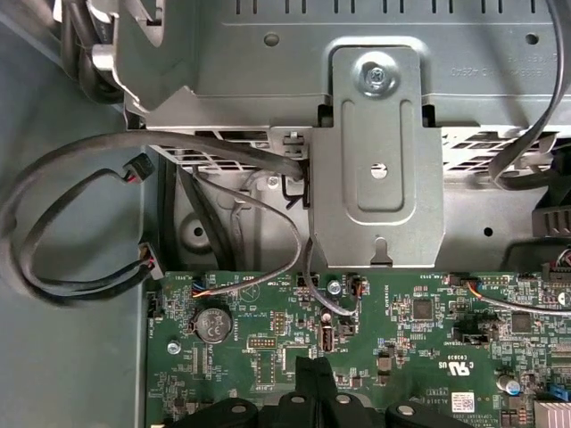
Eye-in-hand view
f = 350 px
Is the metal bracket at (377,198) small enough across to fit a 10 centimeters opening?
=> yes
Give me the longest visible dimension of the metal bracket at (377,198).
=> My estimate is 8.1 centimeters.
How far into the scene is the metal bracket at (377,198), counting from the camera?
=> 12.8 centimeters from the camera.
